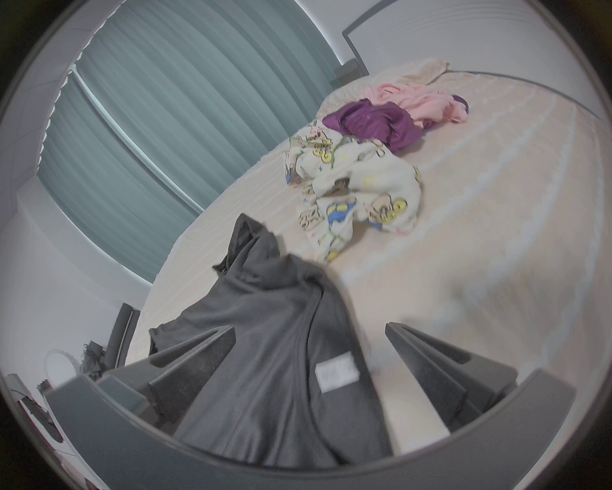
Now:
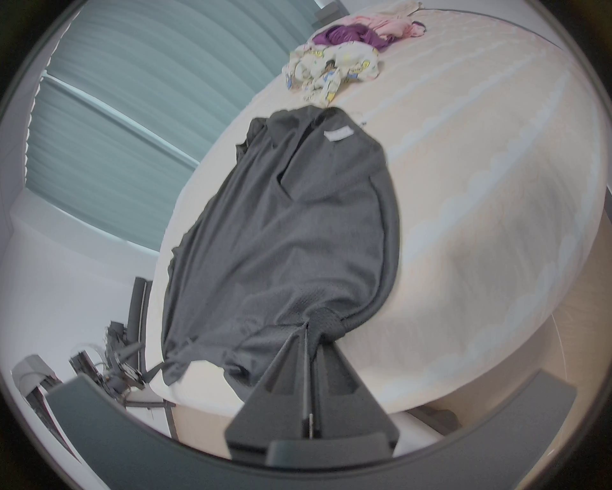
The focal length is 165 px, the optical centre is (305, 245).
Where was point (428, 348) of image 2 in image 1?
out of view
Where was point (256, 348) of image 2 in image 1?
out of view
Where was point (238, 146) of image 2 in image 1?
[215, 268]
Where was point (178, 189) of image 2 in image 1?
[178, 229]
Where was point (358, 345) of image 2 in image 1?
out of view
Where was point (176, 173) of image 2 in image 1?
[178, 214]
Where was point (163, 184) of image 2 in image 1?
[164, 221]
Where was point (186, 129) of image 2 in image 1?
[193, 173]
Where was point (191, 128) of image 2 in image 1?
[198, 173]
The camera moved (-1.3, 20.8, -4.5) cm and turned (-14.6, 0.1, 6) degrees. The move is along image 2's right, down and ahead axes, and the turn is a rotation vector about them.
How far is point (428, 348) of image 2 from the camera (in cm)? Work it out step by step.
Same point in image 1: out of view, so can't triangulate
Estimated depth ≈ 7.2 cm
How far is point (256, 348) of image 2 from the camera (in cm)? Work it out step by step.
Same point in image 1: out of view, so can't triangulate
Estimated depth ≈ 13.1 cm
